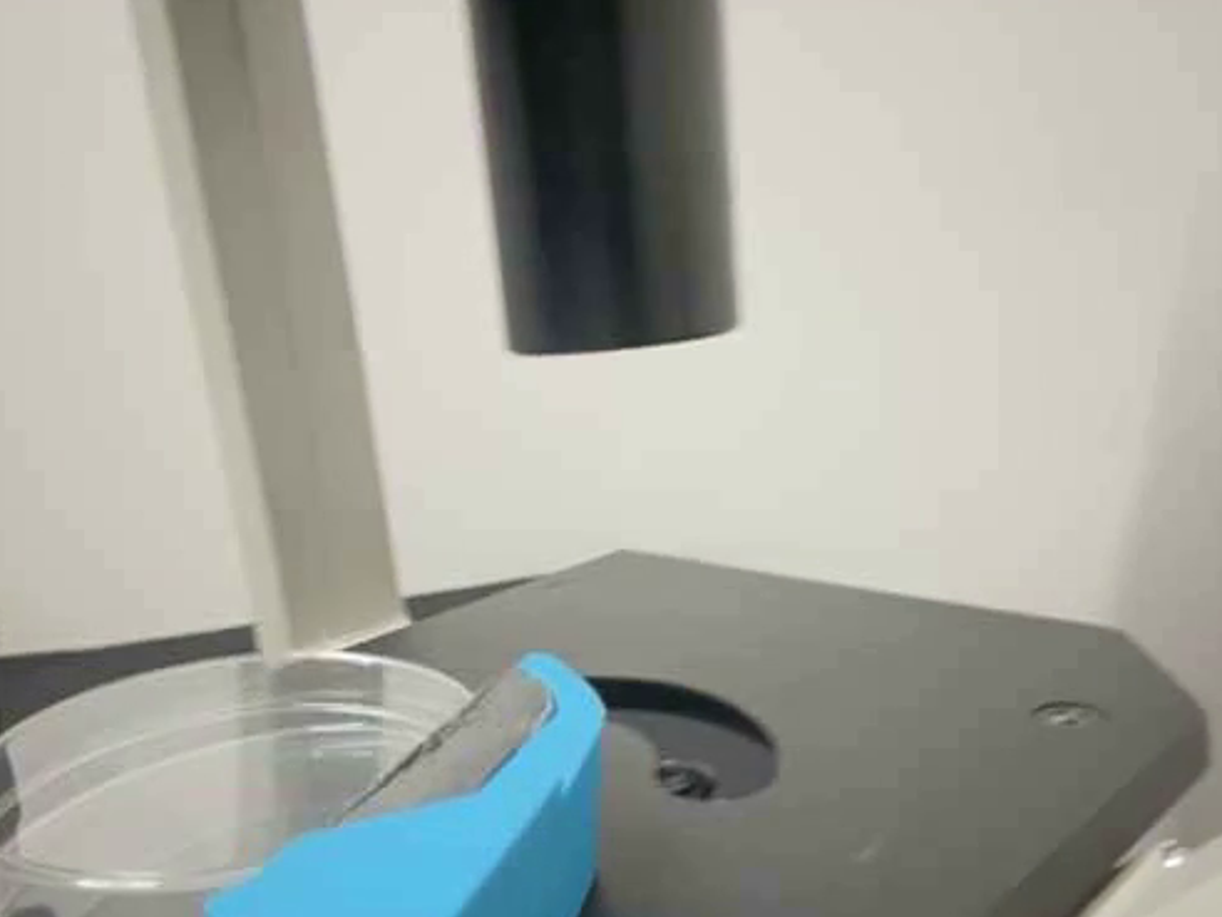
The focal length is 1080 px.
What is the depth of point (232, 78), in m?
0.27
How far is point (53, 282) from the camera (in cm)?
76.2
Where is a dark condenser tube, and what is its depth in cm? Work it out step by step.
Location: (599, 80)
Edges: (493, 174), (726, 160)
Apparent size = √((726 − 493)² + (174 − 160)²) = 233 px
Physical size ≈ 3.8 cm
Distance from the camera = focal length × physical size ÷ apparent size = 1080 × 3.8 ÷ 233 = 17.6 cm
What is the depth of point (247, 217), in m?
0.27
